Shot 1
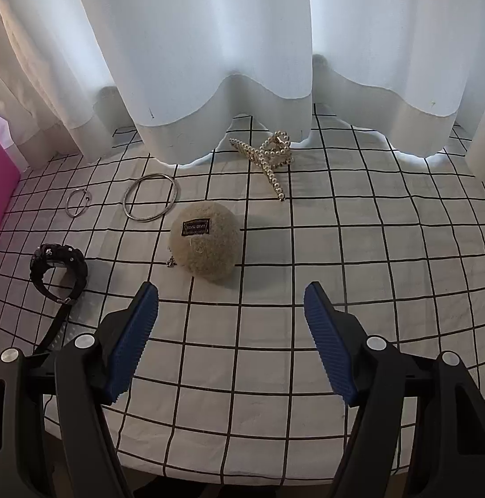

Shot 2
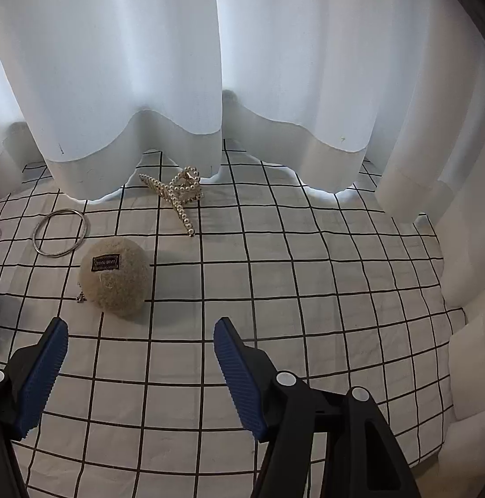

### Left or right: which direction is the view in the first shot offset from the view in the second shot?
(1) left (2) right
(1) left

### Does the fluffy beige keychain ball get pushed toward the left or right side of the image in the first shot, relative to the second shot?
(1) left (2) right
(2) right

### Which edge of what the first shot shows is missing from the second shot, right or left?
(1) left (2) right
(1) left

